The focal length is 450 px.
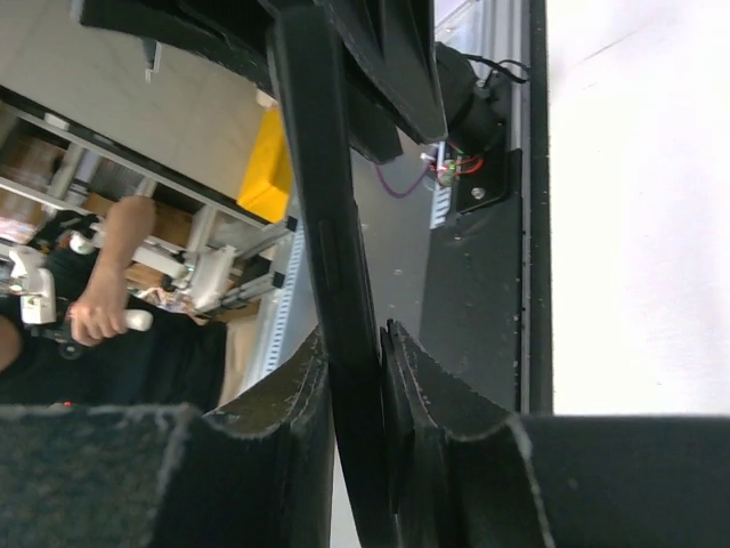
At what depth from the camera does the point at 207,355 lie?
3.355 ft

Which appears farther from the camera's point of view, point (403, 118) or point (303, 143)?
point (403, 118)

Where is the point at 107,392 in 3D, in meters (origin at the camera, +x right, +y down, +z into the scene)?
(-0.527, 0.233, 0.895)

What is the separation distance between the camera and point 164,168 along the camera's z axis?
7.734 ft

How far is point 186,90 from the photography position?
7.821 ft

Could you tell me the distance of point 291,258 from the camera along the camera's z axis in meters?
0.85

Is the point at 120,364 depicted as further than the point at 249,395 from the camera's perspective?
Yes

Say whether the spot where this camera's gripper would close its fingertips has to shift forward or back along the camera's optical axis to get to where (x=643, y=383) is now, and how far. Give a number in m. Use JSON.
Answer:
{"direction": "forward", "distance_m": 0.168}

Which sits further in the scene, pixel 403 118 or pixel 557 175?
pixel 557 175

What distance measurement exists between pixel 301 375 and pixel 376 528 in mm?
55

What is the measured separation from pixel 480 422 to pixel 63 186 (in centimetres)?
260.4

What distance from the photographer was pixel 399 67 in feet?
0.52

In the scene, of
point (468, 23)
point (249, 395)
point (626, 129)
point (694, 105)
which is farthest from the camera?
point (468, 23)

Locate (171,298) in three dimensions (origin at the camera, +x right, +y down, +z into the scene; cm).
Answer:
(-46.4, 5.0, 105.1)

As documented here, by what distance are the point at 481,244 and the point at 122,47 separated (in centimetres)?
245.0

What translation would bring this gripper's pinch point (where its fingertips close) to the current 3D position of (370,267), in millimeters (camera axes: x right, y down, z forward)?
(6, -31, 488)

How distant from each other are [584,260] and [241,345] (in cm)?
81.4

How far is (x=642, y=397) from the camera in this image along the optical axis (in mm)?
315

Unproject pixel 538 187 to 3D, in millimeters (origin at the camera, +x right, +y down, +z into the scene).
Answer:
(179, -93, 461)

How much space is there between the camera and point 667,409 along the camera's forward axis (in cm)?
30.1

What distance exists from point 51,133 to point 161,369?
1793 mm

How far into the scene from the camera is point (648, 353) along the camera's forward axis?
322 millimetres

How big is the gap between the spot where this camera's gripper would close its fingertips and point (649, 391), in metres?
0.27

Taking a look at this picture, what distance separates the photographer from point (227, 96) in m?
2.52

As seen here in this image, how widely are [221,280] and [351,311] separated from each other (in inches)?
37.29

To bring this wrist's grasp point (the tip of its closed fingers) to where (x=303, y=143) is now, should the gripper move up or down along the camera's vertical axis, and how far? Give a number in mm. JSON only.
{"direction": "up", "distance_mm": 47}

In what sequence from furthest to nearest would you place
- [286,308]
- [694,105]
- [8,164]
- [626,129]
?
[8,164] → [286,308] → [626,129] → [694,105]
